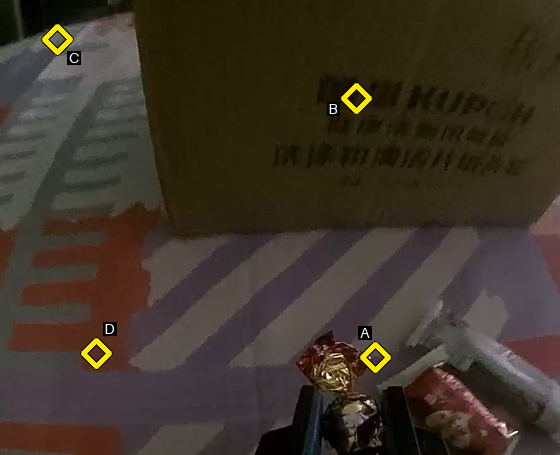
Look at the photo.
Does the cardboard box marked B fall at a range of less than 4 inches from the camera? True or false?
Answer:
False.
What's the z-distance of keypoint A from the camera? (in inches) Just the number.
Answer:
6.7
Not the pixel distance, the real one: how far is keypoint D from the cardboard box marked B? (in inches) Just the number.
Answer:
6.3
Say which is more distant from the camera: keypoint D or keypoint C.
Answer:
keypoint C
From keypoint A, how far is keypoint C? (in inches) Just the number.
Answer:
22.0
